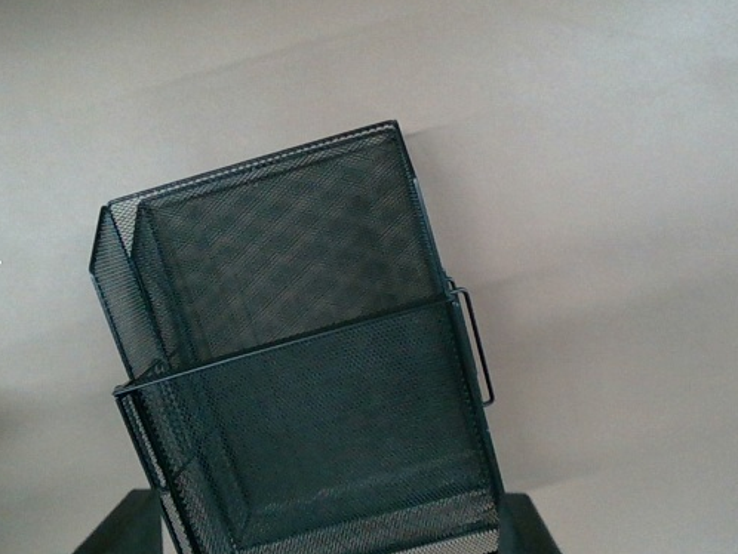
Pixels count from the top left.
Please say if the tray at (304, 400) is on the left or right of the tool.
Looks like left.
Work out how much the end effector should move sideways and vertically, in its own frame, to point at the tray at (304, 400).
It's 2.0 in left and 3.2 in down.
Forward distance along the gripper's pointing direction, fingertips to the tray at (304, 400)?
14.8 in ahead.
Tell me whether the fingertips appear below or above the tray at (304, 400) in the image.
In the image, the fingertips are below the tray at (304, 400).
